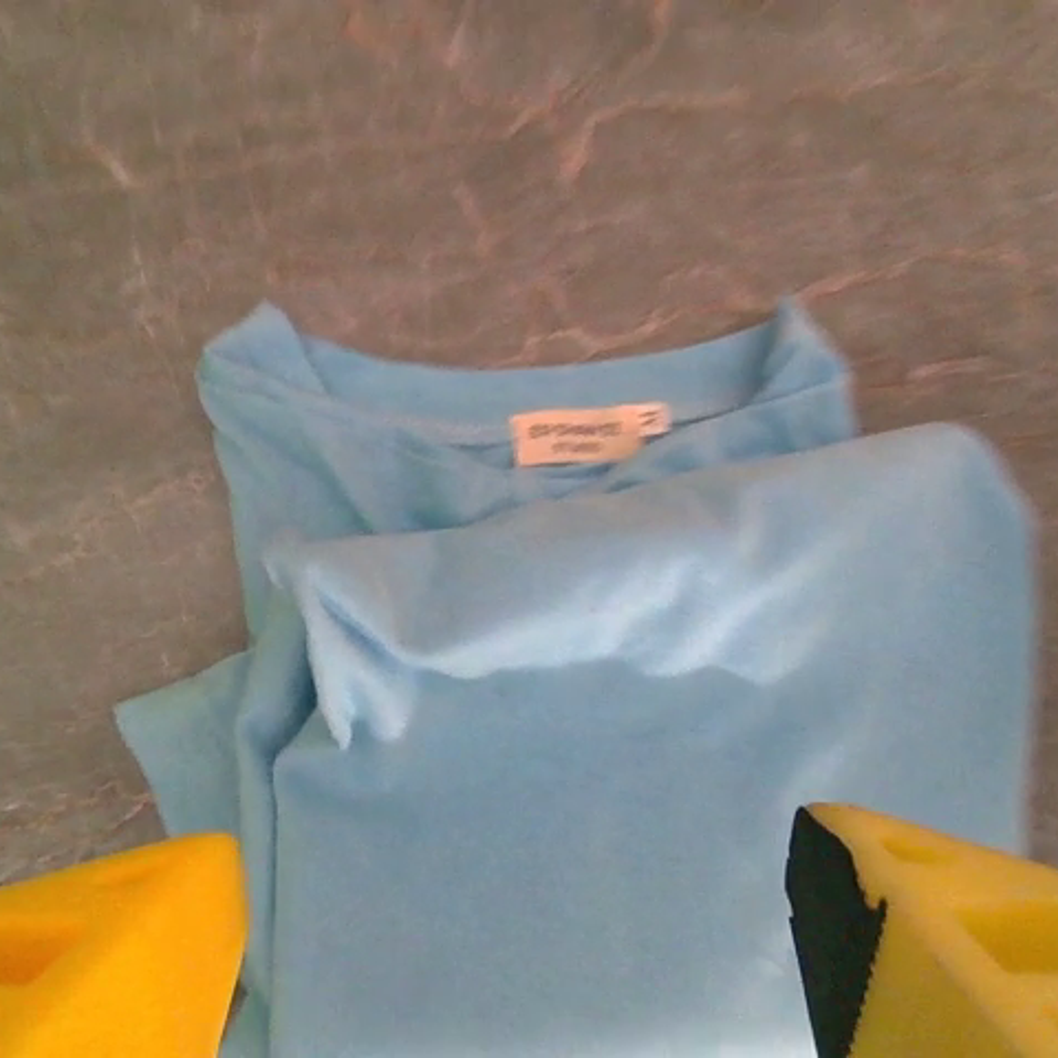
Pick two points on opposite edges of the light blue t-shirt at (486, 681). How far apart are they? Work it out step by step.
Physical span ≈ 23.4 cm
Edge pixels: (186, 683), (1030, 678)
Apparent span = √((1030 - 186)² + (683 - 678)²) = 844 px
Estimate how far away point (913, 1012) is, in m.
0.066
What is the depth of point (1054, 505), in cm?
30.1
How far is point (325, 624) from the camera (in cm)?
19.1
